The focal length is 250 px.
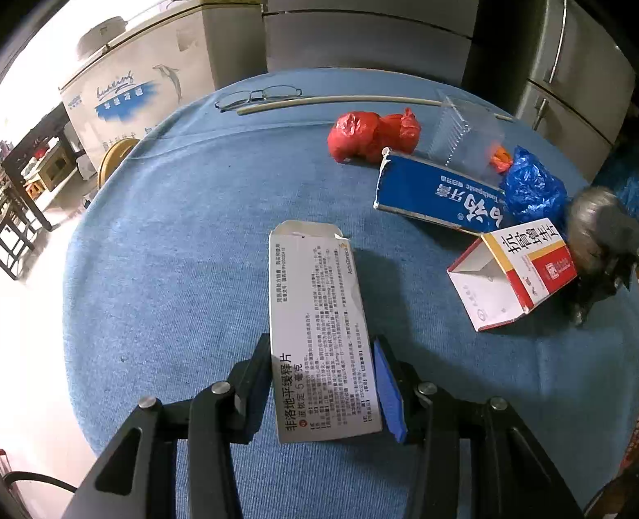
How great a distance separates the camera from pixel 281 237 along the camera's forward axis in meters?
0.138

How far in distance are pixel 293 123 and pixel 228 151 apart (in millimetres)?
88

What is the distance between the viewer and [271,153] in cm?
22.9

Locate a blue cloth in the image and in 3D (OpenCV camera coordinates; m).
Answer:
(178,241), at (-0.104, -0.015, 0.167)

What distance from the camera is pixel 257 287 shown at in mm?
145

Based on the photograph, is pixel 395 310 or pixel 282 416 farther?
pixel 395 310

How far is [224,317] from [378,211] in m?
0.127

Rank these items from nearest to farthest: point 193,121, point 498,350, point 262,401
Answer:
point 262,401, point 498,350, point 193,121

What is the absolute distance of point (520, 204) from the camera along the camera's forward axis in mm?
161

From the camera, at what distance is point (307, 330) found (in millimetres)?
110

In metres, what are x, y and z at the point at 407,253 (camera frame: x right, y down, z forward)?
(0.058, -0.004, 0.160)

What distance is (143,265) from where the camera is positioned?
0.155 meters

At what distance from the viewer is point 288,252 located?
133 mm

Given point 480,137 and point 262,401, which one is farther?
point 480,137

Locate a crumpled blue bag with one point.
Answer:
[534,192]

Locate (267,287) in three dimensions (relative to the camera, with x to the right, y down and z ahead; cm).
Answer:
(-3.1, 1.6, 14.5)

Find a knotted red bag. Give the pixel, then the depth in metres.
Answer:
(371, 135), 0.182 metres

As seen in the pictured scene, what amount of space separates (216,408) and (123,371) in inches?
4.07

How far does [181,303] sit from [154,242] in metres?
0.067

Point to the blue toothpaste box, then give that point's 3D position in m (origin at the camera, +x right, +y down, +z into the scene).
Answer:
(438,192), at (0.072, -0.041, 0.138)

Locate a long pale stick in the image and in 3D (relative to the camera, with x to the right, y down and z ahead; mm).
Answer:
(342, 99), at (33, -237, 319)

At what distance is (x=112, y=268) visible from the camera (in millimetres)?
153

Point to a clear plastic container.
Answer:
(465, 131)
